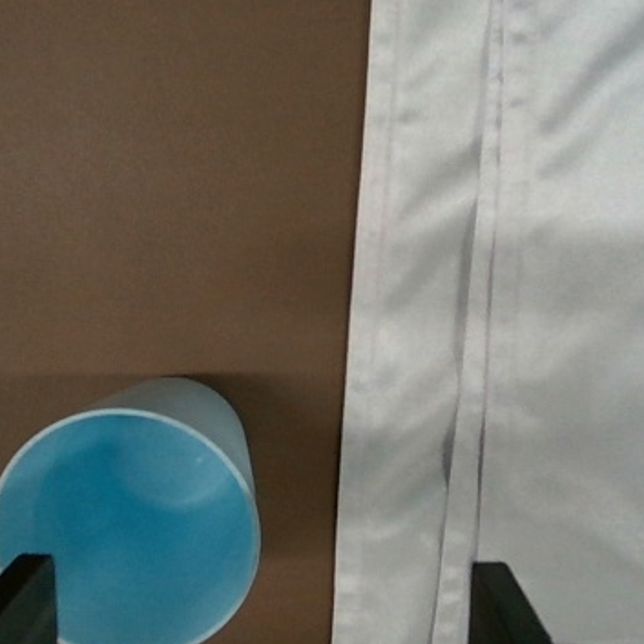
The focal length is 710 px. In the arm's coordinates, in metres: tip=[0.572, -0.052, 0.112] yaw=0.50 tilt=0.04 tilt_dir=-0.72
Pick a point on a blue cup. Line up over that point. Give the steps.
Blue cup: pixel (134, 489)
Spot straight below the gripper: (278, 445)
Error right in the picture ≈ -0.058 m
Error up in the picture ≈ -0.016 m
Picture right, in the arm's axes = (cos(yaw), sin(yaw)) = (cos(0.50), sin(0.50)) = (0.878, 0.479)
Picture up, in the arm's axes = (-sin(yaw), cos(yaw)) = (-0.479, 0.878)
Move = error right × picture right + error up × picture up = -0.058 × (0.878, 0.479) + (-0.016) × (-0.479, 0.878) = (-0.043, -0.042) m
Goal = tip + move = (0.572, -0.052) + (-0.043, -0.042) = (0.529, -0.094) m
Distance to move = √((-0.043)² + (-0.042)²) = 0.060 m
Lined up to begin with (within 0.02 m)? 0.060 ≥ 0.02, so no
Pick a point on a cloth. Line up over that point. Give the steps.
Cloth: pixel (617, 354)
Spot straight below the gripper: (278, 445)
Error right in the picture ≈ 0.133 m
Error up in the picture ≈ 0.035 m
Picture right, in the arm's axes = (cos(yaw), sin(yaw)) = (cos(0.50), sin(0.50)) = (0.878, 0.479)
Picture up, in the arm's axes = (-sin(yaw), cos(yaw)) = (-0.479, 0.878)
Move = error right × picture right + error up × picture up = 0.133 × (0.878, 0.479) + 0.035 × (-0.479, 0.878) = (0.100, 0.094) m
Goal = tip + move = (0.572, -0.052) + (0.100, 0.094) = (0.672, 0.042) m
Distance to move = √(0.100² + 0.094²) = 0.137 m
Lined up to begin with (within 0.02 m)? 0.137 ≥ 0.02, so no
